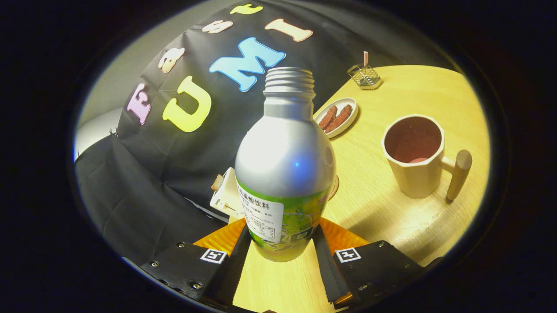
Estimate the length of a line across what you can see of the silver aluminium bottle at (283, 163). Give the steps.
Actual size ≈ 6.0 cm
Opposite edges: (235, 173), (334, 153)
Apparent size = √((334 - 235)² + (173 - 153)²) = 101 px
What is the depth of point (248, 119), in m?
0.70
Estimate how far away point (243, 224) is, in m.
0.13
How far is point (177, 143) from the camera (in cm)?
68.7
